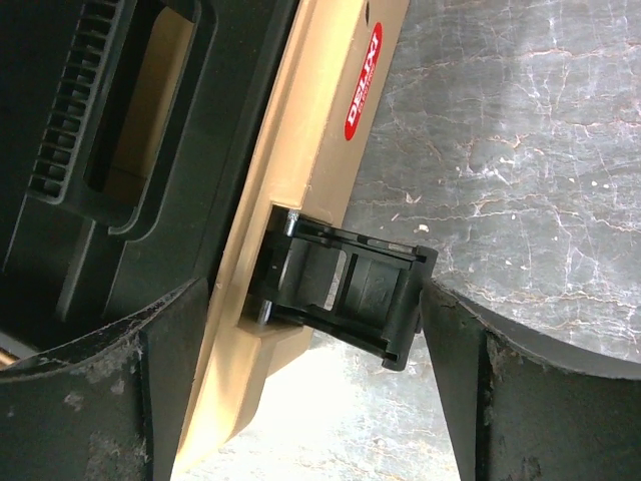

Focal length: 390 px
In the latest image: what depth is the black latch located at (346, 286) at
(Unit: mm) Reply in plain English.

In camera coordinates, the black latch located at (346, 286) has a depth of 163 millimeters.

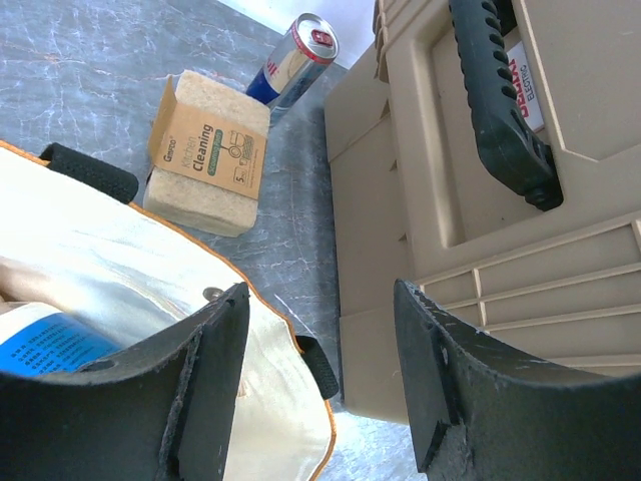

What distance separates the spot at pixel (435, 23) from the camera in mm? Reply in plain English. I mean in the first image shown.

The spot at pixel (435, 23) appears at a camera distance of 313 millimeters.

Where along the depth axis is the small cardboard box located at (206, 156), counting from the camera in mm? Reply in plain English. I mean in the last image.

In camera coordinates, the small cardboard box located at (206, 156) has a depth of 370 millimeters.

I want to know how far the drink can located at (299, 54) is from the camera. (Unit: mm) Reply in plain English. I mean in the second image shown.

Relative to the camera, the drink can located at (299, 54) sits at a depth of 382 millimeters.

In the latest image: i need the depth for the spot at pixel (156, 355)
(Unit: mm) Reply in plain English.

The estimated depth of the spot at pixel (156, 355) from the camera is 81 millimeters.

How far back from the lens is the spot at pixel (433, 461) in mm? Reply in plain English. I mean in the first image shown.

The picture puts the spot at pixel (433, 461) at a depth of 281 millimeters.

